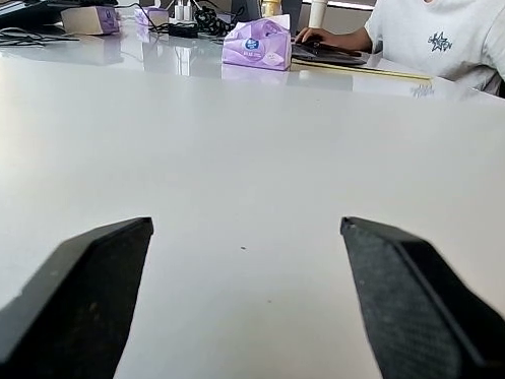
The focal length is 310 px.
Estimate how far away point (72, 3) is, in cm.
67.9
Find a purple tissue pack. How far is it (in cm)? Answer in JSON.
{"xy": [259, 44], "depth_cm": 52.5}
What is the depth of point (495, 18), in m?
0.708
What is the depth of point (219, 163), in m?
0.191
